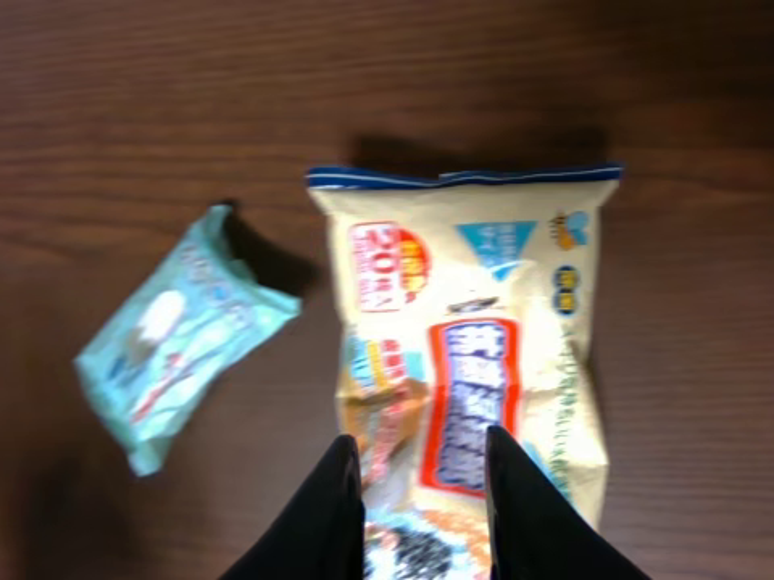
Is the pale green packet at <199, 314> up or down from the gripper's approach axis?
down
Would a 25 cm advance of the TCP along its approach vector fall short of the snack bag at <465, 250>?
no
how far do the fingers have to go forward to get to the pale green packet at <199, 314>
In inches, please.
6.0 in
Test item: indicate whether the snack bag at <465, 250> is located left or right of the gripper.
right
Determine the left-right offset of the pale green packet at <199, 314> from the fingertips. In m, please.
0.102 m left
